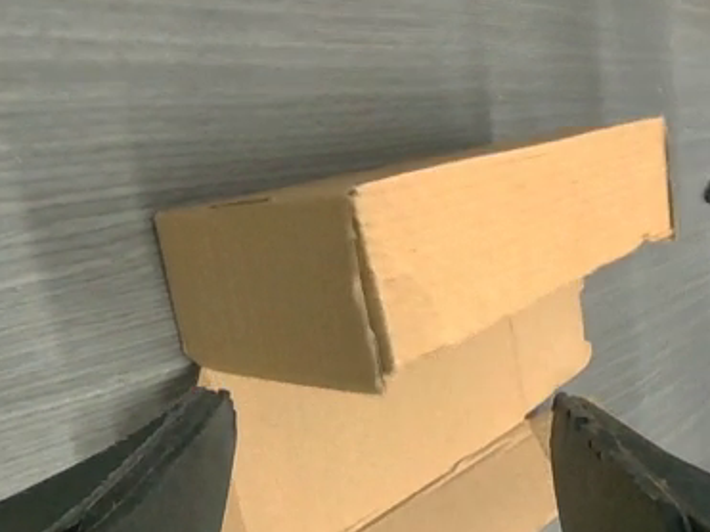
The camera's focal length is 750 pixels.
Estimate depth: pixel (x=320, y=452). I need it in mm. That's 286 mm.
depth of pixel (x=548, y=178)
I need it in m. That's 0.233 m.
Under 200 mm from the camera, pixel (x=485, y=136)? No.
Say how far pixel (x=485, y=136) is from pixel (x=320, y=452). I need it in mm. I get 171 mm.
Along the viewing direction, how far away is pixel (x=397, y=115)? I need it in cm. Its depth is about 32.1 cm.
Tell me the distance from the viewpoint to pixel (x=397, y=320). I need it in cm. Somewhere near 18.5 cm.
